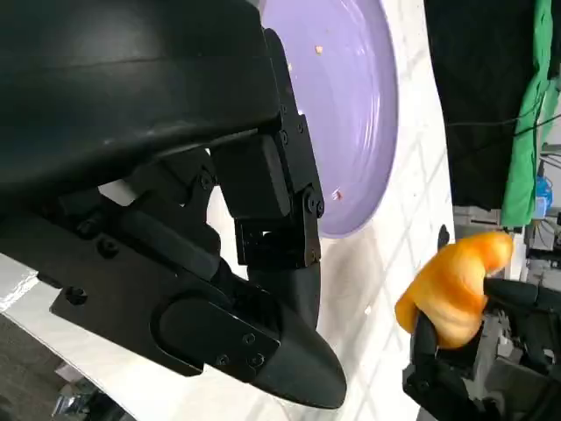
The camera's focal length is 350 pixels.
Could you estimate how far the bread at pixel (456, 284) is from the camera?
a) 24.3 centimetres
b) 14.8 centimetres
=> a
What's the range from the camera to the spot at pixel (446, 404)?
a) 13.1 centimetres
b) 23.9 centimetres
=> b
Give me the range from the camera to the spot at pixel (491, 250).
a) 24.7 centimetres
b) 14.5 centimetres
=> a
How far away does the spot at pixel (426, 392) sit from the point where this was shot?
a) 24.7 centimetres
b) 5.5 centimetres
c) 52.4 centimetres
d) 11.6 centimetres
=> a
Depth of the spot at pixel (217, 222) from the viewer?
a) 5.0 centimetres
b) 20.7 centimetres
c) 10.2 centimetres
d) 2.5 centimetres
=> b
